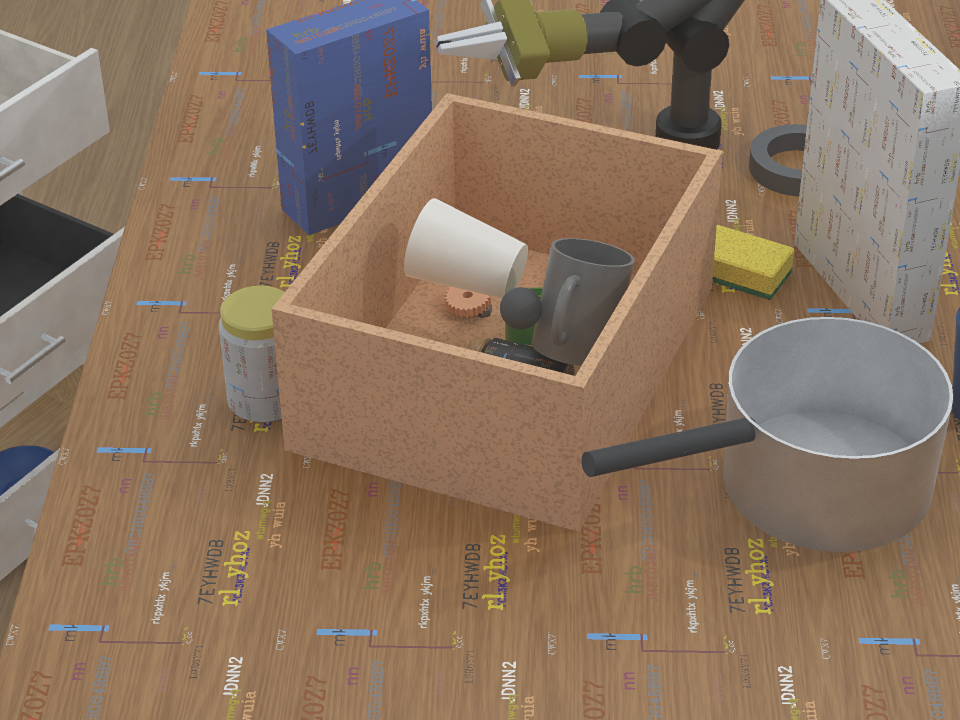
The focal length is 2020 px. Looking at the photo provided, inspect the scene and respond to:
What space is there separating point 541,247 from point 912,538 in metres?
0.549

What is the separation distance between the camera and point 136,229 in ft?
7.274

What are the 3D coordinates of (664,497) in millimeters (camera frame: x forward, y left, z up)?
(1872, -171, -127)

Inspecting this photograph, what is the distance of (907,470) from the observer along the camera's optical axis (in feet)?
5.798

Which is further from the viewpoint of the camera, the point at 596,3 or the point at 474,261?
the point at 596,3

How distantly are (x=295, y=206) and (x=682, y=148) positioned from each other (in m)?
0.447

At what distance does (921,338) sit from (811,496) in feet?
1.112

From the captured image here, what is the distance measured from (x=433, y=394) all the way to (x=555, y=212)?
0.394 meters

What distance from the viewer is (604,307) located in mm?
1875

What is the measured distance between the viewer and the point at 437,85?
8.032ft

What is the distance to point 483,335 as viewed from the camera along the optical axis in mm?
2060

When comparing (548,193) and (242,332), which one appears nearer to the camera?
(242,332)

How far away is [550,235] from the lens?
2.152 meters

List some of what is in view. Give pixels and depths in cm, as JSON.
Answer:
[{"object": "gear", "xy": [466, 302], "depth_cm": 207.4}, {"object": "mug", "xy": [579, 297], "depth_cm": 186.8}]

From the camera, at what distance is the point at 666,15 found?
221.6 cm

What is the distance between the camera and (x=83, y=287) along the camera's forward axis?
2885mm

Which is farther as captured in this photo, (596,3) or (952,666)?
(596,3)

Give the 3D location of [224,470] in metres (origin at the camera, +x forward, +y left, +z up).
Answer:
(1.907, 0.241, -0.104)
